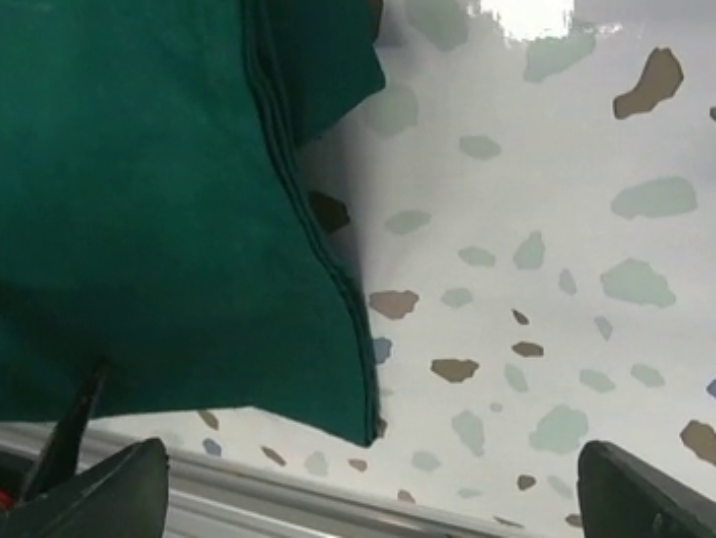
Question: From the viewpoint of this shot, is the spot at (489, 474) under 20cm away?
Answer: no

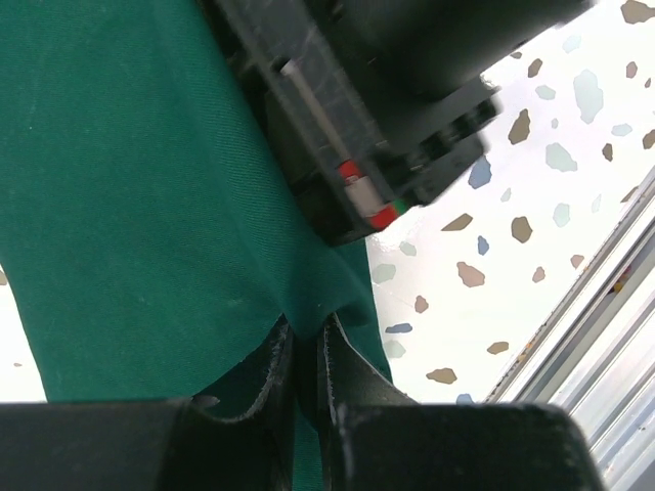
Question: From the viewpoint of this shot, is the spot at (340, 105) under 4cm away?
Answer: no

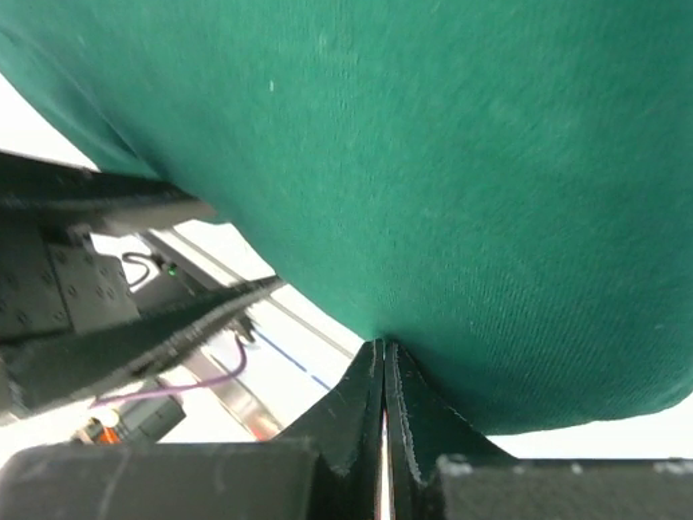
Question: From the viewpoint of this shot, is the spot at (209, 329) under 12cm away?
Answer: no

